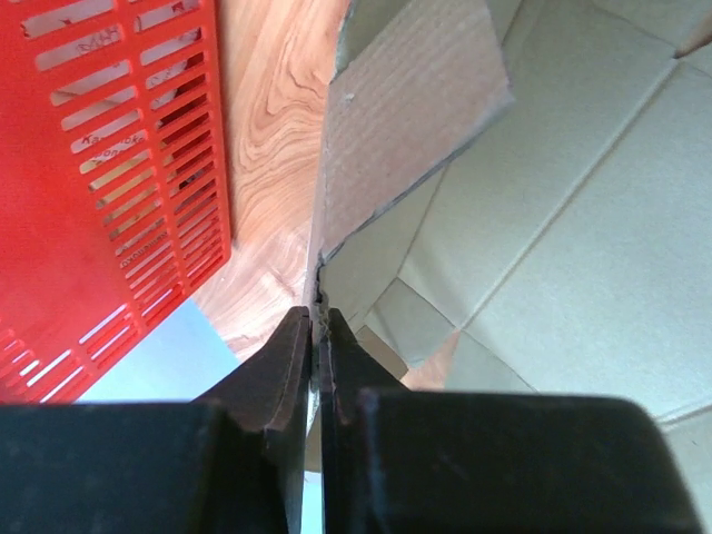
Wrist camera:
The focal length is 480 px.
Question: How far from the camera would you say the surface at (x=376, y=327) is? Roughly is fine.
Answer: 0.33 metres

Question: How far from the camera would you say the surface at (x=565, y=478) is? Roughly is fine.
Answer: 0.03 metres

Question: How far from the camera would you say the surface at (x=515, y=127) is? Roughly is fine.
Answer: 0.19 metres

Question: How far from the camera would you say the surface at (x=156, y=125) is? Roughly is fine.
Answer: 0.27 metres

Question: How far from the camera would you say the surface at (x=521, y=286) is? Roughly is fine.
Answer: 0.23 metres

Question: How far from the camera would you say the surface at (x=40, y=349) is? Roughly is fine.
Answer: 0.30 metres

